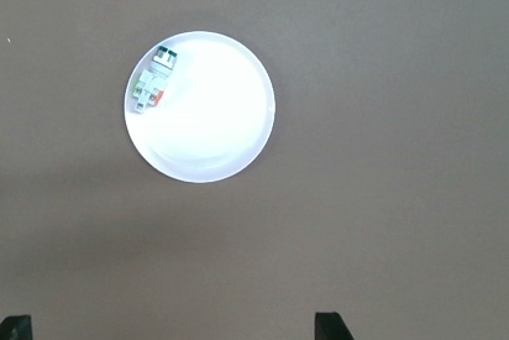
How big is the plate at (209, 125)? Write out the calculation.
Real size ~ 18.5 cm
Edges: (146, 53), (252, 160)
Apparent size = sqrt((252 - 146)**2 + (160 - 53)**2) = 151 px
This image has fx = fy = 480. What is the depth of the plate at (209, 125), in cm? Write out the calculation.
Distance from the camera = focal length * real size / apparent size = 480 * 18.5 / 151 = 58.8 cm
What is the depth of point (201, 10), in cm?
58.9
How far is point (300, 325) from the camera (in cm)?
63.2
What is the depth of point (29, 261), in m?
0.629
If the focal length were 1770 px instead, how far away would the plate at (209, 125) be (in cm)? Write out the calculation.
Distance from the camera = focal length * real size / apparent size = 1770 * 18.5 / 151 = 216.9 cm
